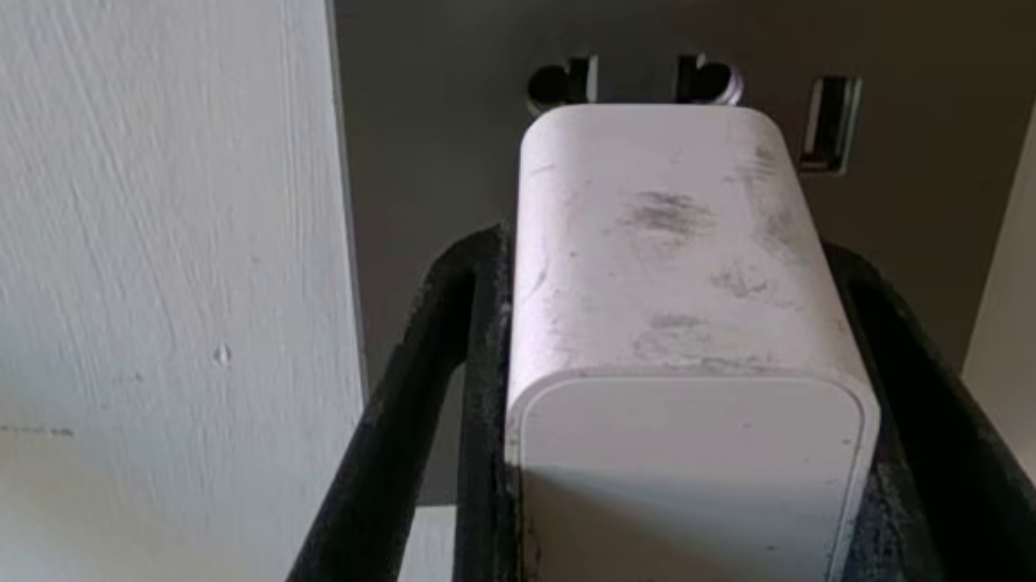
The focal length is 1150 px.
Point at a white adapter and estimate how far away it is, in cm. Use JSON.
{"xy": [692, 398], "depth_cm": 9.0}
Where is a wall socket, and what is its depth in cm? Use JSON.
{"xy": [832, 7], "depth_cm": 13.7}
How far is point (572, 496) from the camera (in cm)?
9.5
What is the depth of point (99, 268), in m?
0.155
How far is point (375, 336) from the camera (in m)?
0.153
